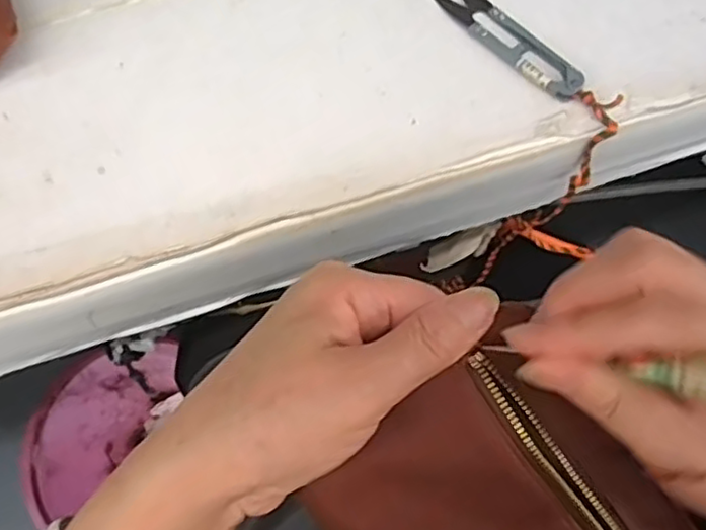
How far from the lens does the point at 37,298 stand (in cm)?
33.0

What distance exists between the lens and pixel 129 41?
37.3cm

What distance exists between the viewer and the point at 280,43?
373mm

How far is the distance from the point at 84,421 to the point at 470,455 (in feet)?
2.474

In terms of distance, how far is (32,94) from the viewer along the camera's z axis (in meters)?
0.366

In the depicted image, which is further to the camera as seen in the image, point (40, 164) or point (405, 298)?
point (40, 164)

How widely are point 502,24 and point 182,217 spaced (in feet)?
0.671

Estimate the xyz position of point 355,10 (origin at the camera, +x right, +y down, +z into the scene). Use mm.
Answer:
(1, -145, 379)

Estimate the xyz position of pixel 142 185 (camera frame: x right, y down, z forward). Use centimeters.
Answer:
(-10.8, -4.1, 34.8)

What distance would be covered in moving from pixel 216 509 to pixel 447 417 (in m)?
0.084

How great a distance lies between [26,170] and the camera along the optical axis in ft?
1.160

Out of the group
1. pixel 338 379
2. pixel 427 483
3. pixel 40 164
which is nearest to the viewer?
pixel 338 379

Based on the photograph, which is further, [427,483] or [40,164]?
[40,164]

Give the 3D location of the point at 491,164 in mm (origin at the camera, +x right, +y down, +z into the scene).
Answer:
(73, -53, 352)

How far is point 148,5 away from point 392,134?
0.522 feet

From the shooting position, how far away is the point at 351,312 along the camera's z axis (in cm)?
23.8

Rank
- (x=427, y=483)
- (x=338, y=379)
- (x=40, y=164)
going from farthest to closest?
(x=40, y=164)
(x=427, y=483)
(x=338, y=379)

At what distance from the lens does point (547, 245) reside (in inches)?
21.46

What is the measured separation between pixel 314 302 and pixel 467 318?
5.4 cm

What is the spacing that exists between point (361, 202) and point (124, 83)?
14.6 centimetres

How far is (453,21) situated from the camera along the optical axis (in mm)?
374

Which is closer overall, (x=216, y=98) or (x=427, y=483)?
(x=427, y=483)

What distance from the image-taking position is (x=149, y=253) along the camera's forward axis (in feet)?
1.097
